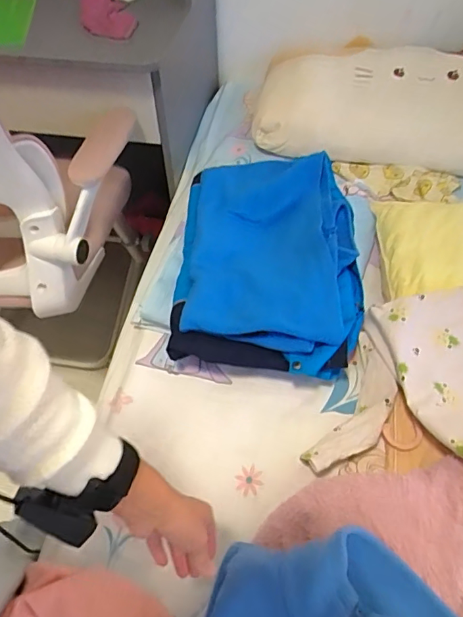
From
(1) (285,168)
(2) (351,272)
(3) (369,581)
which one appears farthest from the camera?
(1) (285,168)

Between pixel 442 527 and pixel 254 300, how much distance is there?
0.393 metres

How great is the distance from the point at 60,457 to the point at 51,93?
0.851m

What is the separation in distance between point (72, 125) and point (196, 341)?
23.50 inches

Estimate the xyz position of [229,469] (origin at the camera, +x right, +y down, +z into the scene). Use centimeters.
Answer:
(-0.2, 23.1, 67.6)

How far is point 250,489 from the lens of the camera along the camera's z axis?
0.658 meters

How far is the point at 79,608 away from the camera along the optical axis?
0.541 metres

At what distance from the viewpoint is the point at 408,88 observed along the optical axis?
42.58 inches

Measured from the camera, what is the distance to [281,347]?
715mm

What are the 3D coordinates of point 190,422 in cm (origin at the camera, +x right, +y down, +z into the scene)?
(-6.4, 17.7, 73.0)

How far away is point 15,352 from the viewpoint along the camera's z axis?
0.996 ft

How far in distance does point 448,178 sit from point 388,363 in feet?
1.820

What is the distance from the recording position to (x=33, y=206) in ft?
2.609

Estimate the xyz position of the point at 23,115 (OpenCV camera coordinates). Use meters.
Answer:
(-0.441, -0.409, 0.996)

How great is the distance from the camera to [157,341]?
0.817m

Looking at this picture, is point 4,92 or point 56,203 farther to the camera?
point 4,92

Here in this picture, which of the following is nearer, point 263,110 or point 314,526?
point 314,526

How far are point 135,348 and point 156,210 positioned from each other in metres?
0.732

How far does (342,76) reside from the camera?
106.3 cm

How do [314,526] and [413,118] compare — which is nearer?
[314,526]

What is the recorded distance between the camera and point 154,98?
0.915 meters

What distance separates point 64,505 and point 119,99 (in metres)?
0.795

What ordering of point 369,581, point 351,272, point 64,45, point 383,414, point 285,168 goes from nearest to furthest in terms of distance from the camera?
point 369,581 → point 383,414 → point 351,272 → point 285,168 → point 64,45
